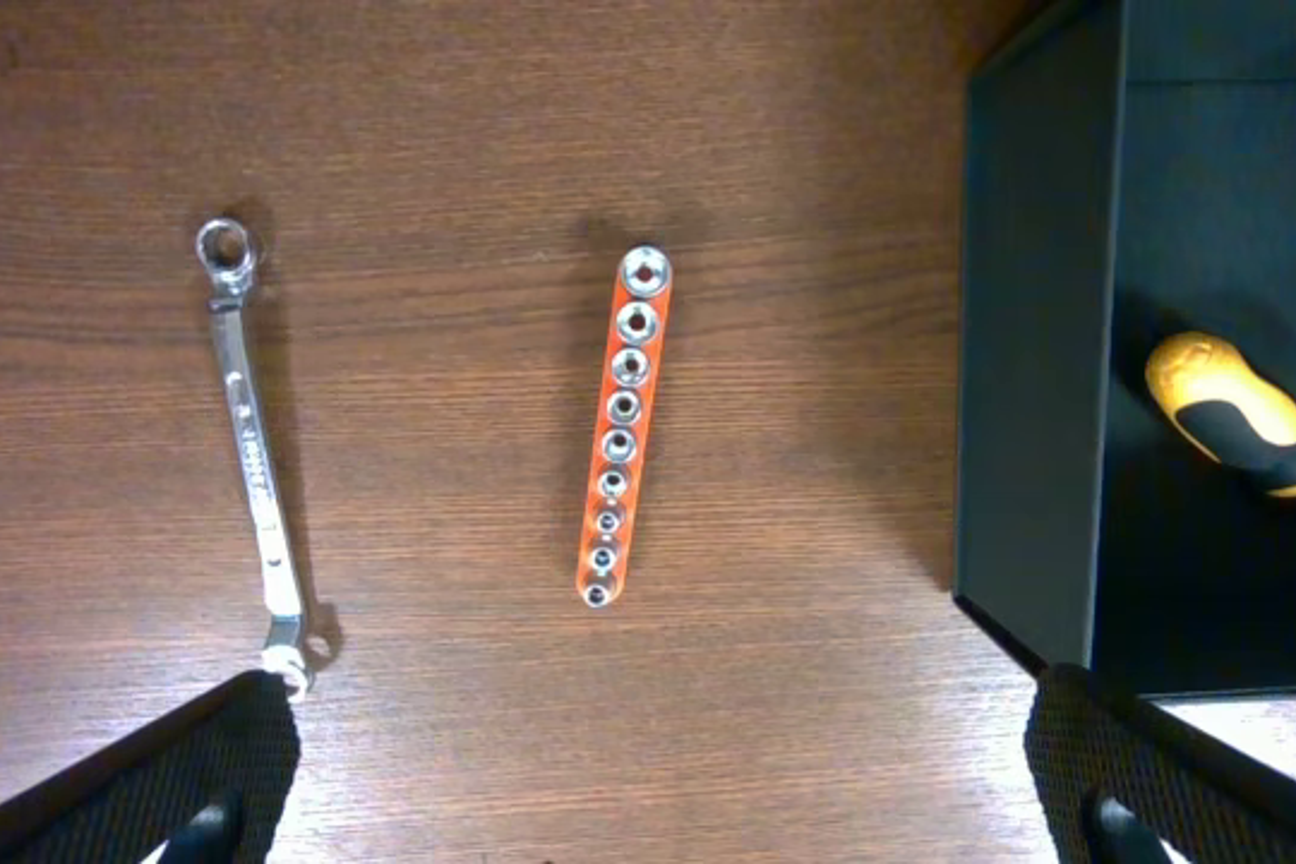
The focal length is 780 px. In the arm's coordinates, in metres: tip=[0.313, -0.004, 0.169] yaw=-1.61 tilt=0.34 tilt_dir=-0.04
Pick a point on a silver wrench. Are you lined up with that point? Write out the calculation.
Silver wrench: pixel (224, 248)
Where the gripper would land: (665, 471)
Gap right in the image ≈ -0.149 m
Gap up in the image ≈ 0.074 m
Image right, in the arm's axes = (cos(yaw), sin(yaw)) = (cos(-1.61), sin(-1.61)) = (-0.039, -0.999)
Image up, in the arm's axes = (-sin(yaw), cos(yaw)) = (0.999, -0.039)
Move = gap right * image right + gap up * image up = -0.149 * (-0.039, -0.999) + 0.074 * (0.999, -0.039) = (0.080, 0.146) m
New position = tip + move = (0.313, -0.004) + (0.080, 0.146) = (0.393, 0.142) m
Distance to move = sqrt(0.080^2 + 0.146^2) = 0.166 m
Lined up (within 0.02 m)? 0.166 >= 0.02, so no
